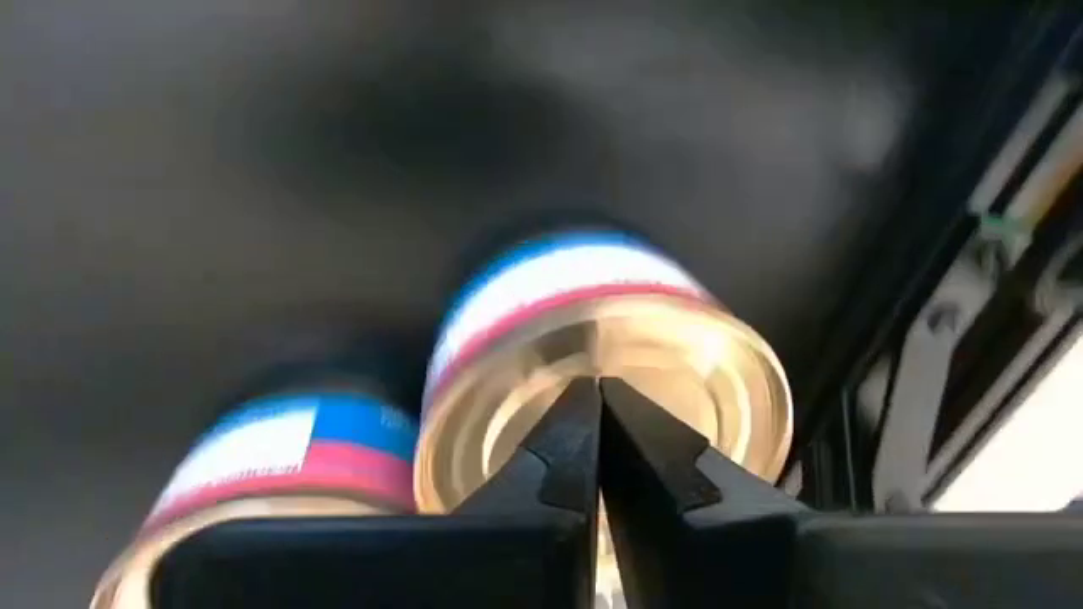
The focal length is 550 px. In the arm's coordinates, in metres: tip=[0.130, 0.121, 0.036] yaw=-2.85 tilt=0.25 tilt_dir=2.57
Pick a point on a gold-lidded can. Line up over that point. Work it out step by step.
Gold-lidded can: pixel (677, 364)
Going straight down, the gripper lands at: (559, 283)
Error right in the image ~ 0.018 m
Error up in the image ~ 0.001 m
Image right, in the arm's axes = (cos(yaw), sin(yaw)) = (cos(-2.85), sin(-2.85)) = (-0.958, -0.287)
Image up, in the arm's axes = (-sin(yaw), cos(yaw)) = (0.287, -0.958)
Move = error right * image right + error up * image up = 0.018 * (-0.958, -0.287) + 0.001 * (0.287, -0.958) = (-0.017, -0.006) m
Goal = tip + move = (0.130, 0.121) + (-0.017, -0.006) = (0.113, 0.115) m
Length of the move = sqrt((-0.017)**2 + (-0.006)**2) = 0.018 m
Lined up before the move (within 0.02 m)? 0.018 < 0.02, so yes
